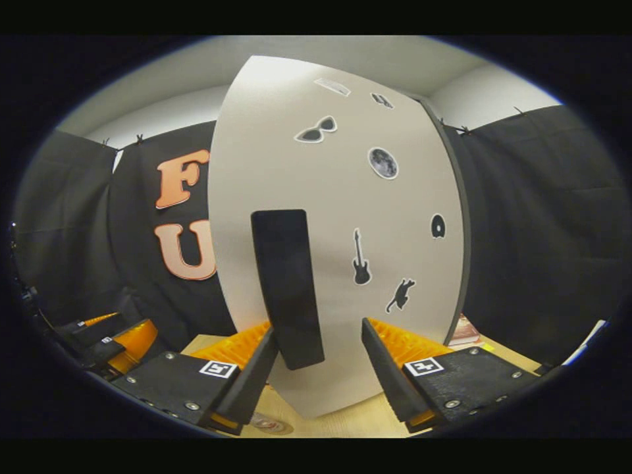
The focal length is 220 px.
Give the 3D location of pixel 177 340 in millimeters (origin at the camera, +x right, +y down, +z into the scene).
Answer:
(-646, 535, 702)

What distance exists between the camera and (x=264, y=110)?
137 mm

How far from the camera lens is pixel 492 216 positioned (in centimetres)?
74.6

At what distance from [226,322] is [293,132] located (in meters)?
0.878

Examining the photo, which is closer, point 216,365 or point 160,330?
point 216,365

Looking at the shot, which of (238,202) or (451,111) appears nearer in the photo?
(238,202)

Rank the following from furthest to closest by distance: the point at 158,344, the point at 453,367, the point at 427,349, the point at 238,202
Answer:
the point at 158,344, the point at 238,202, the point at 427,349, the point at 453,367

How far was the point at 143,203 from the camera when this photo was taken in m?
0.711

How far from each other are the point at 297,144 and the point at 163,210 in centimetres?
85.9

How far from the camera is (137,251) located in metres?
0.678

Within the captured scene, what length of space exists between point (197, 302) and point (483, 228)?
4.470 ft

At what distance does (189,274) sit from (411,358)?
87.6 centimetres

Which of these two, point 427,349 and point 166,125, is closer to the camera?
point 427,349

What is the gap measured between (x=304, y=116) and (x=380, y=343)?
0.196 metres

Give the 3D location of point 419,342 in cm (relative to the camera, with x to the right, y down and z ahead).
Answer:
(5.3, 6.2, 8.6)

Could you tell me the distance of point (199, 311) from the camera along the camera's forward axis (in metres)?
0.738

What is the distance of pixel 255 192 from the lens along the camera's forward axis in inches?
5.25

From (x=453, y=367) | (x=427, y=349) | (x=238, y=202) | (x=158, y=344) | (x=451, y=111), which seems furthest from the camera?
(x=451, y=111)

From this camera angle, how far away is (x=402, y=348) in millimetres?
85

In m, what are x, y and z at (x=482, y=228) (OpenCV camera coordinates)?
(0.803, -0.052, 0.781)

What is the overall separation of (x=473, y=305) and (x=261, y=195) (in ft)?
3.727

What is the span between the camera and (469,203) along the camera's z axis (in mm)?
786

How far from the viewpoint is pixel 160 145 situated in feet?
2.439
